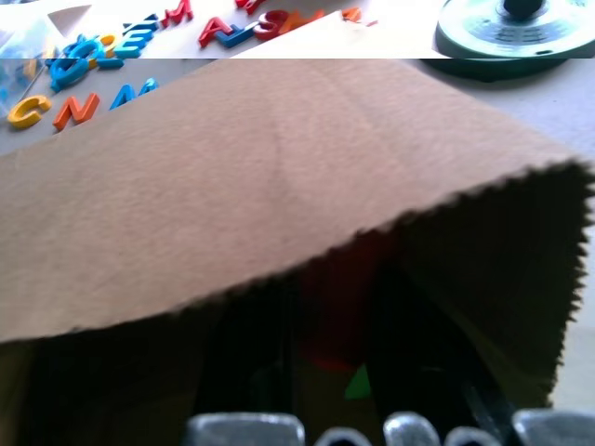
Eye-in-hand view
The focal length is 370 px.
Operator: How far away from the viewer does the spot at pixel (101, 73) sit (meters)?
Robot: approximately 0.338 m
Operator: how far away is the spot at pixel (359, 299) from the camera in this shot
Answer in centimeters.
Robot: approximately 8.0 cm
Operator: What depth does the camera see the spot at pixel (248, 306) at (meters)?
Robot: approximately 0.065 m
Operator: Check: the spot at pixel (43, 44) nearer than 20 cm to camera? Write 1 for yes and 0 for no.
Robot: 0
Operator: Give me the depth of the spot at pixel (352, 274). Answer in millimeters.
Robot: approximately 76 mm
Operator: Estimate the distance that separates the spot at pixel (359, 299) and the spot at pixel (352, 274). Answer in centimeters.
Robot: approximately 0.7 cm
